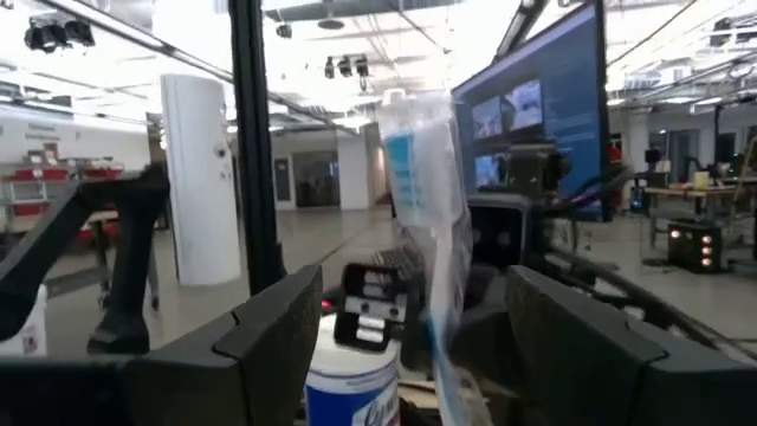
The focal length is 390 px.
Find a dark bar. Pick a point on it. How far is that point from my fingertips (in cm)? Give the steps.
Where the fingertips would meet: pixel (416, 279), depth ≈ 10.9 cm
Dark bar: pixel (251, 88), depth ≈ 50.6 cm
Ahead = object depth − fingertip depth = 50.6 − 10.9 = 39.7 cm
Right of the fingertips ≈ -17.9 cm
Down from the fingertips ≈ -18.5 cm
Straight-line distance = √(ahead² + right² + down²) = √(39.7² + (-17.9)² + (-18.5)²) = 47.3 cm
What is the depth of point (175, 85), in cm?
387.1
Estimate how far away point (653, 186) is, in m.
4.900
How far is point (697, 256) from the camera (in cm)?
400.8
